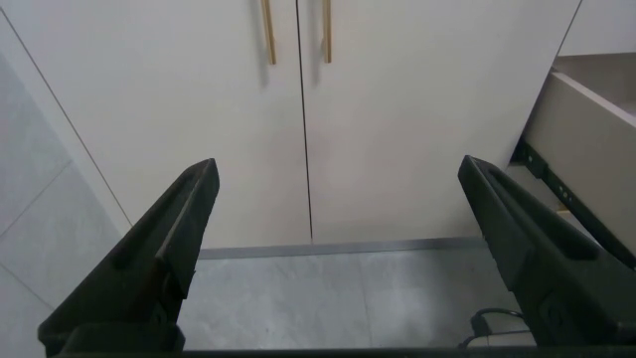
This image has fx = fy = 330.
depth of point (257, 243) ... 765 millimetres
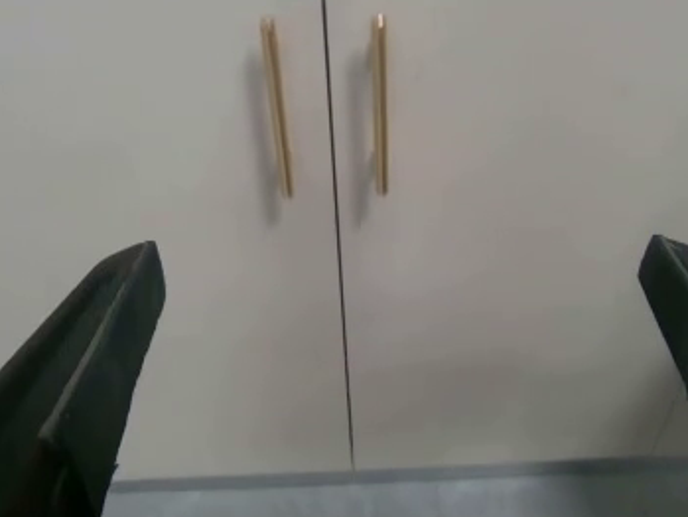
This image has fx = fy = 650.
depth of the cabinet doors at pixel (322, 221) ... 602 millimetres
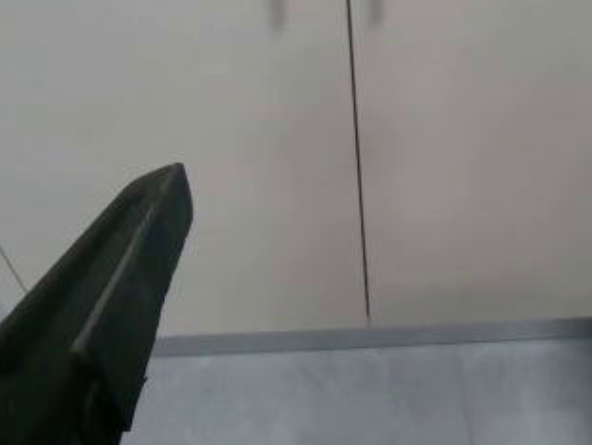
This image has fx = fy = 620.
depth of the cabinet doors at pixel (341, 71) ... 547 millimetres
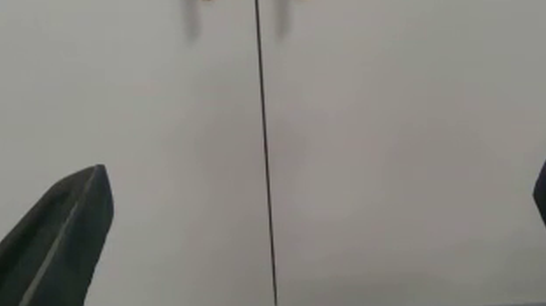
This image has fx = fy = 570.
depth of the cabinet doors at pixel (272, 62) ... 551 millimetres
